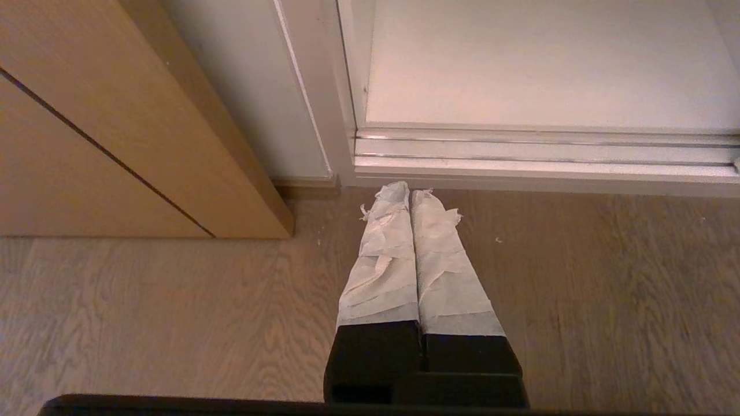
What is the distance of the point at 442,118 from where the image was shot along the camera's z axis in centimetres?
77.0

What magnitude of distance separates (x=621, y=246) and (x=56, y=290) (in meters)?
1.13

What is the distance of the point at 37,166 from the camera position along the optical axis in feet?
1.68

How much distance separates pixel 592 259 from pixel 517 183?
7.95 inches

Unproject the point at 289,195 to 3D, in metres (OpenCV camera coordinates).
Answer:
(-0.170, -0.035, 0.792)

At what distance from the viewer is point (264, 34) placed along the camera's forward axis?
0.44 m

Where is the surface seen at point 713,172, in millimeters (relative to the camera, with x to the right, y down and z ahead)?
(647, -74, 705)

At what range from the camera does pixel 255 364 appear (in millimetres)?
673

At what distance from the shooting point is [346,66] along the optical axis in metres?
0.62

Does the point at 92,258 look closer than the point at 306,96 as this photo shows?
No

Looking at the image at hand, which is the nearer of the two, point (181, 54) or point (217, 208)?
point (181, 54)

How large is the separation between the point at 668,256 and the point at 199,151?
0.83m

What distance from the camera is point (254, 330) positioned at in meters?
0.70

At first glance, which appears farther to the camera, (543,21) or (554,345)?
(543,21)

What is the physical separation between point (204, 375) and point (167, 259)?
247 mm

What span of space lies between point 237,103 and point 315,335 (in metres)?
0.42

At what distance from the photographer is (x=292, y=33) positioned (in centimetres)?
44.2

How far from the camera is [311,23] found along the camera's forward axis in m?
0.43

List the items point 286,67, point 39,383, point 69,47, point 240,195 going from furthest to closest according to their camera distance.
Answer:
point 39,383
point 240,195
point 286,67
point 69,47

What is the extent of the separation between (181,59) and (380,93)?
497 mm

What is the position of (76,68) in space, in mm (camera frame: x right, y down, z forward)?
(-268, -131, 341)

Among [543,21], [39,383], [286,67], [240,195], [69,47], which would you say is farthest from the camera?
[543,21]

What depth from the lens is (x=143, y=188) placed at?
0.56 m
